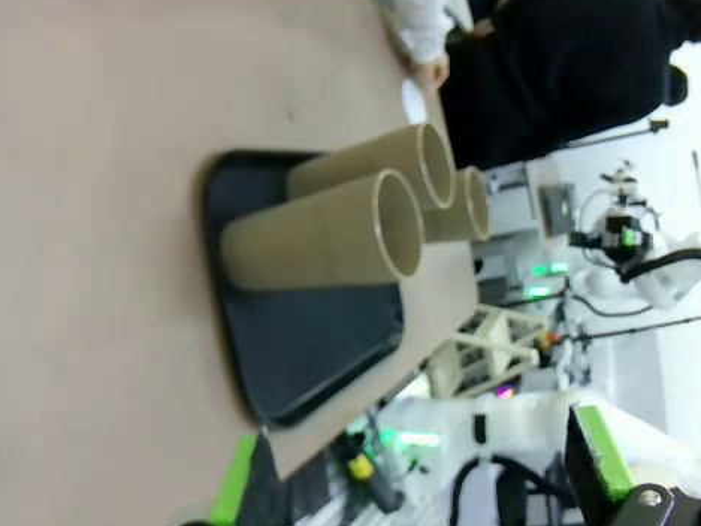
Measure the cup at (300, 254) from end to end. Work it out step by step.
Real size ~ 17.3 cm
Endpoints: (229, 277), (421, 216)
Apparent size = sqrt((421 - 229)**2 + (277 - 216)**2) = 201 px
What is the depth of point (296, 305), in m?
0.55
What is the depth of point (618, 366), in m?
2.97
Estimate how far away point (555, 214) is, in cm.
216.4
